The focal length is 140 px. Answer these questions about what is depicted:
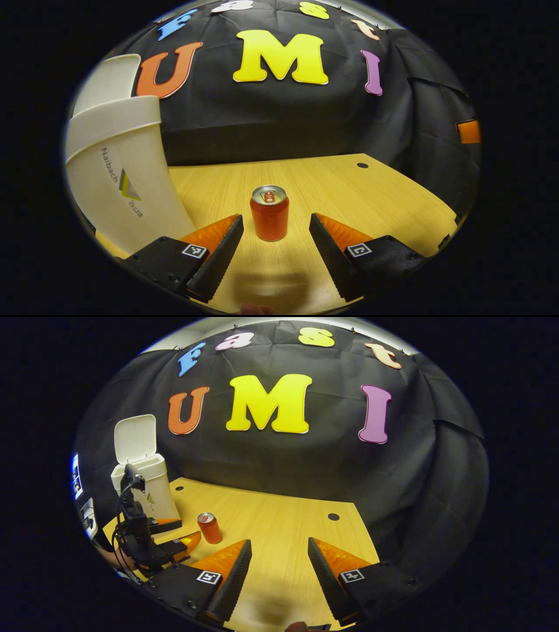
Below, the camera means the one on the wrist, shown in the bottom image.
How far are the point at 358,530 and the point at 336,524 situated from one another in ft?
0.34

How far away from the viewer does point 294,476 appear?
629mm

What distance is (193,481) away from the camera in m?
0.76

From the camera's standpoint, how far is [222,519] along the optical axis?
0.50m

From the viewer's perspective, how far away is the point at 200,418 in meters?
0.53

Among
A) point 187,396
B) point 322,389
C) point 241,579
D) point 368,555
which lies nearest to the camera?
point 241,579

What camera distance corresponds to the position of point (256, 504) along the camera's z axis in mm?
624

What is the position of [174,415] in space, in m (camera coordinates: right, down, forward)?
(-0.582, -0.396, 0.523)

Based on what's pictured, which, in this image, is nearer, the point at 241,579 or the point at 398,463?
the point at 241,579

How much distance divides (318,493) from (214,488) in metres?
0.55

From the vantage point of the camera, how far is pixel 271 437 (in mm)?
543

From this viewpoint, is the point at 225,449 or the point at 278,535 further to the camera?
the point at 225,449

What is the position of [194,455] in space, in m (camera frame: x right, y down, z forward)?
(-0.445, -0.139, 0.622)

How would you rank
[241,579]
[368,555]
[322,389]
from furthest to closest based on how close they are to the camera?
[322,389], [368,555], [241,579]

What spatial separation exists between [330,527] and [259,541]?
28.2 cm

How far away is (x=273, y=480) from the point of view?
26.06 inches

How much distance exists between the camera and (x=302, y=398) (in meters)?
0.45

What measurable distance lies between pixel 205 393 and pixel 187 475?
53.8 cm

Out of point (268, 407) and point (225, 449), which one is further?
point (225, 449)

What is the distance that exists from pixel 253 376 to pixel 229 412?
0.21 meters

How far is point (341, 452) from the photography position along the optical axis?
527mm

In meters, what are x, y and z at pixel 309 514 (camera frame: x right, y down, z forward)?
(0.127, 0.177, 0.582)

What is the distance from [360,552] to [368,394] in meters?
0.68
